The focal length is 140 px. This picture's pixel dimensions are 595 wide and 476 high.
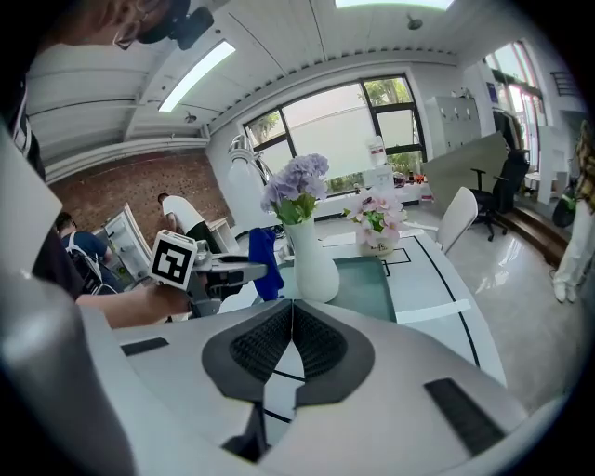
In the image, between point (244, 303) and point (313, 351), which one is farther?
point (244, 303)

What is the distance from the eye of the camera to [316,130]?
7.886ft

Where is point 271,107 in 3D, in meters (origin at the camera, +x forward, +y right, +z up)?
(2.287, -0.515, 2.596)

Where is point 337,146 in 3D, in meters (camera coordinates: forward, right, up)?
(2.438, 0.818, 1.714)

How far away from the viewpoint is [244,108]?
2163 millimetres

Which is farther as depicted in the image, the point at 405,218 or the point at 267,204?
the point at 405,218

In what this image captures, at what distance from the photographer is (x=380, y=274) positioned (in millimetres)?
326

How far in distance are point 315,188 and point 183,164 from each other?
354.3 cm

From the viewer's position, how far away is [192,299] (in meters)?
0.167

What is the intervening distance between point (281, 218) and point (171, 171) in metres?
3.304

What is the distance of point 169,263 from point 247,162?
25.8 cm

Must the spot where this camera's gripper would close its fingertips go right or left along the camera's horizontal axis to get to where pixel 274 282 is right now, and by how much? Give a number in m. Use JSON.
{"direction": "left", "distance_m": 0.033}

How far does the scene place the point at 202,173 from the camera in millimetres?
2808

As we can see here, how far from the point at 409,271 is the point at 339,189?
2.817 m

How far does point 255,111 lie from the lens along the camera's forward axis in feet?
7.369

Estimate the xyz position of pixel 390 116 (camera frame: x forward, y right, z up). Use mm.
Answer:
(1874, 1751, 2190)

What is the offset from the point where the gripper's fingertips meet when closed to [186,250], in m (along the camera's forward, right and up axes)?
(0.055, -0.142, 0.030)

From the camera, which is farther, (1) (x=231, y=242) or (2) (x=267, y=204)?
(1) (x=231, y=242)

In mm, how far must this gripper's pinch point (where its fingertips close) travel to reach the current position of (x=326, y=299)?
234

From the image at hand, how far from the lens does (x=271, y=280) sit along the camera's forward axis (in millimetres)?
249

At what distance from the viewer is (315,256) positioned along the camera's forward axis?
0.929ft

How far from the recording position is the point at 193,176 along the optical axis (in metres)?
2.596

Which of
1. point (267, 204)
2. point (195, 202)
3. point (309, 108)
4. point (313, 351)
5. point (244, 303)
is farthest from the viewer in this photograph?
point (195, 202)

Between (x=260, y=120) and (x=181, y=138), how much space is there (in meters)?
1.702

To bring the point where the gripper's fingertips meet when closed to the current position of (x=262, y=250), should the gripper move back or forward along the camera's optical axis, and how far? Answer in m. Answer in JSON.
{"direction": "forward", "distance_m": 0.137}

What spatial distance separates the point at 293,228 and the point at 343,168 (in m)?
2.862

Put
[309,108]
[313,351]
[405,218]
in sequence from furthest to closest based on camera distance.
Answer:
[309,108] → [405,218] → [313,351]
